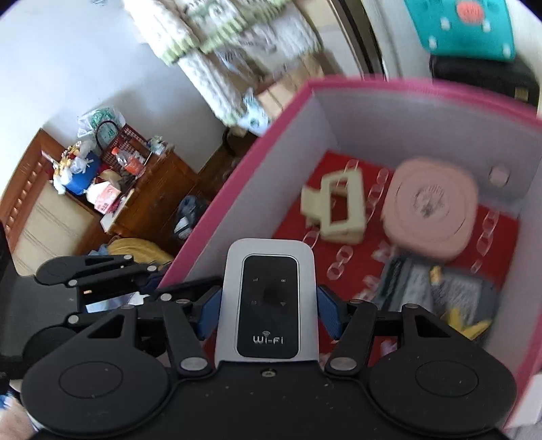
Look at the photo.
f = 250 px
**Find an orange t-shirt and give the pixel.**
I can't spot any orange t-shirt.

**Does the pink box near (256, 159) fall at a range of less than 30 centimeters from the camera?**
yes

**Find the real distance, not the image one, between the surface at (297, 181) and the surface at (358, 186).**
approx. 5.8 centimeters

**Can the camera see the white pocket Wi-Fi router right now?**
yes

